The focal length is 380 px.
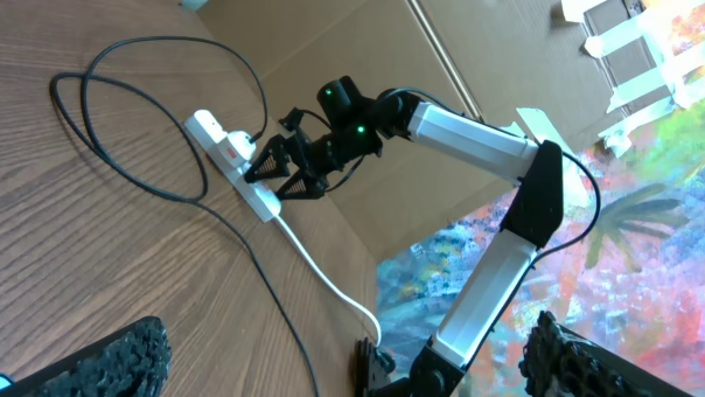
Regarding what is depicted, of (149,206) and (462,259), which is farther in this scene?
(462,259)

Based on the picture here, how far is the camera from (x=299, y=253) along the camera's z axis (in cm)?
68.7

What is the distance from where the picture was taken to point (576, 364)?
0.079 metres

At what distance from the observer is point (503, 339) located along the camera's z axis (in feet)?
3.897

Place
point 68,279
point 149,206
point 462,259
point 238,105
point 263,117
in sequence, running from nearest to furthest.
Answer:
point 68,279
point 149,206
point 238,105
point 263,117
point 462,259

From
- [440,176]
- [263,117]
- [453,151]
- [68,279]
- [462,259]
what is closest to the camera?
[68,279]

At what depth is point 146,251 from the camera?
386 mm

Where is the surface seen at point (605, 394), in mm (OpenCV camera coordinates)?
(48, 37, 70)

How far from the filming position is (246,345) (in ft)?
1.434

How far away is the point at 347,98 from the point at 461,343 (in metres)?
0.401

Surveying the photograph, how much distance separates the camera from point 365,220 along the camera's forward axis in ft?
3.472

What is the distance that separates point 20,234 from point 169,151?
0.244 m

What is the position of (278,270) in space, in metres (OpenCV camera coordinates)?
(-0.116, 0.112, 0.592)

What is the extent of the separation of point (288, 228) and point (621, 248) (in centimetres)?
94.8

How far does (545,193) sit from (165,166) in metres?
0.491

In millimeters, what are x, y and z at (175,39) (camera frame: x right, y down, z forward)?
(-340, -306, 728)

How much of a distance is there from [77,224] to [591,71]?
1.041 metres

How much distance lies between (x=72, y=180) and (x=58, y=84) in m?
0.127

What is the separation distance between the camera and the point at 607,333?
3.791 feet

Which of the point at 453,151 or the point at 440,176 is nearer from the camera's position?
the point at 453,151

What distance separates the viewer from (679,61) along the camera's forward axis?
874mm

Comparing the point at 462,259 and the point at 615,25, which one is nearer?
the point at 615,25

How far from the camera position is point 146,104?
52.7cm
